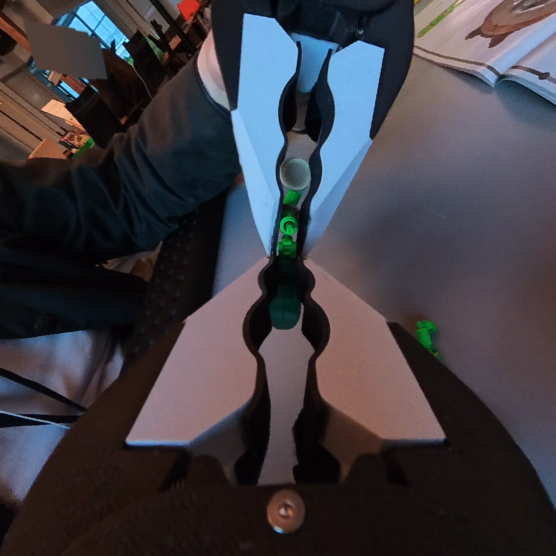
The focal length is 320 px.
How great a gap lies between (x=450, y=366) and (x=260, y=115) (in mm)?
140

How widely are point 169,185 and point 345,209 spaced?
0.666ft

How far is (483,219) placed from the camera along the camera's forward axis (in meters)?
0.169

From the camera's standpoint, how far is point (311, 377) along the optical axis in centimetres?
7.7

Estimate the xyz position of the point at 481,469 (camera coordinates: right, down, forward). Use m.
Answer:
(0.038, 0.036, 0.057)

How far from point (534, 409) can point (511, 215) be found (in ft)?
0.314

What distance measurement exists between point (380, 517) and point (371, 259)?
0.170 m

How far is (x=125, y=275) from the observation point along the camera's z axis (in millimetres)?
438

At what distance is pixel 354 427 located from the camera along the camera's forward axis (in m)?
0.065

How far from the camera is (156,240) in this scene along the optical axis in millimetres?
427

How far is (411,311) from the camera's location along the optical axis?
167 millimetres

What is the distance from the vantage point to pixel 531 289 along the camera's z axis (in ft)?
0.445

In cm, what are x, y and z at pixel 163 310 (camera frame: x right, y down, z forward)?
(-11.0, 3.2, 31.3)

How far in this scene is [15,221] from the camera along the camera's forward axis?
357 mm

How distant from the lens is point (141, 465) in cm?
6.0

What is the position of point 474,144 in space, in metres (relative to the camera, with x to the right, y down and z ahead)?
(0.124, -0.084, 0.200)
